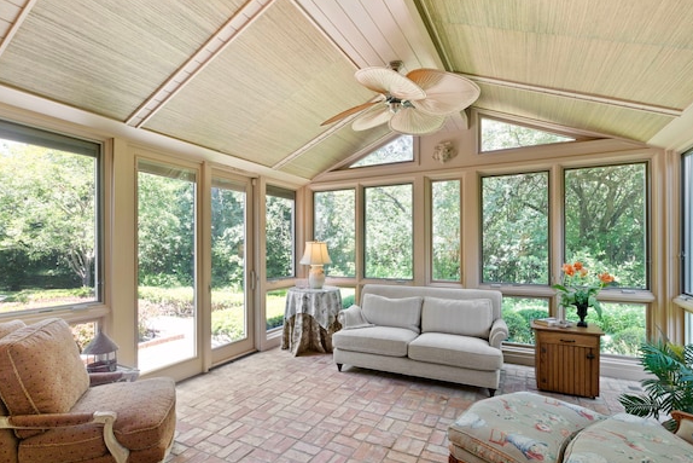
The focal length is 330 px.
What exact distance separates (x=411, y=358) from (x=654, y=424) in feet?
6.30

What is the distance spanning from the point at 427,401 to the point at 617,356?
2254 millimetres

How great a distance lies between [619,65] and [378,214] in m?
3.12

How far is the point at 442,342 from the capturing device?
3.30 meters

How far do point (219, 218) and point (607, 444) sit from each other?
12.9ft

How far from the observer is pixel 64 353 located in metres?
1.99

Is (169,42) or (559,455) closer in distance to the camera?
(559,455)

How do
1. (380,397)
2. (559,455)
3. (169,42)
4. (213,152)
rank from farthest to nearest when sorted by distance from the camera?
(213,152), (380,397), (169,42), (559,455)

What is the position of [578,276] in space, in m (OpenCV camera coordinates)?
(2.53, 0.49, 3.66)

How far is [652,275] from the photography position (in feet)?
11.4

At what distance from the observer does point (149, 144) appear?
3.28m

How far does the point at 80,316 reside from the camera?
2.75m

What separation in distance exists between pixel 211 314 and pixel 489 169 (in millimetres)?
3798

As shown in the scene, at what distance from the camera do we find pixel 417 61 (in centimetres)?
293

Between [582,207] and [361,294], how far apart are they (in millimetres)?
2904

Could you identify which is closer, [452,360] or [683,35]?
[683,35]

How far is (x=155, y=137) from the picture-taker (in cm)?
315

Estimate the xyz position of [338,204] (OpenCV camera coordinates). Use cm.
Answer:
(-13, -41, 522)

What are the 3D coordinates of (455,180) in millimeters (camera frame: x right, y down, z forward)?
(1443, -667, 4466)

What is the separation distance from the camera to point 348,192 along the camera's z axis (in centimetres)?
517

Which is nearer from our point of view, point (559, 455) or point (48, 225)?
point (559, 455)

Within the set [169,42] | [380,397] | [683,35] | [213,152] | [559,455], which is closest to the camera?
[559,455]

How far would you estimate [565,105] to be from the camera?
3228mm
